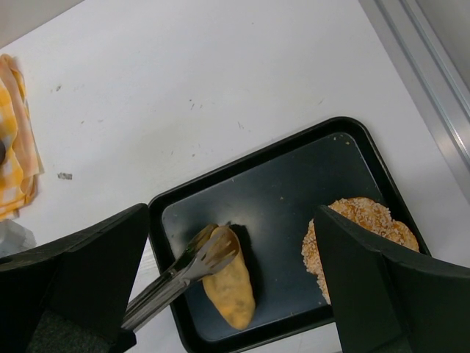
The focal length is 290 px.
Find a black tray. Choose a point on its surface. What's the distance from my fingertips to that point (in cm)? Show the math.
Where the fingertips would meet: at (230, 211), depth: about 14.9 cm
Black tray: at (266, 193), depth: about 41.4 cm
Ahead = object depth - fingertip depth = 41.4 - 14.9 = 26.5 cm
Right of the fingertips: about 4.2 cm
Down from the fingertips: about 0.8 cm
Distance = sqrt(ahead^2 + right^2 + down^2) = sqrt(26.5^2 + 4.2^2 + 0.8^2) = 26.8 cm
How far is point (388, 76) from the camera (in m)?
0.40
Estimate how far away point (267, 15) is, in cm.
45.0
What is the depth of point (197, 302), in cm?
41.7
